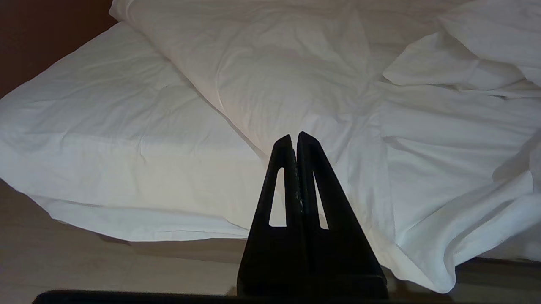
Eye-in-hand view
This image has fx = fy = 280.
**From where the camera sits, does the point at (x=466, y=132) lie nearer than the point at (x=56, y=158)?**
yes

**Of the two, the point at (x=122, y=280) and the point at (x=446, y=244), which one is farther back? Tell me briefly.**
Looks like the point at (x=122, y=280).

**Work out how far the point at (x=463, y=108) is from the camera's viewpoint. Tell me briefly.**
Roughly 0.459m.

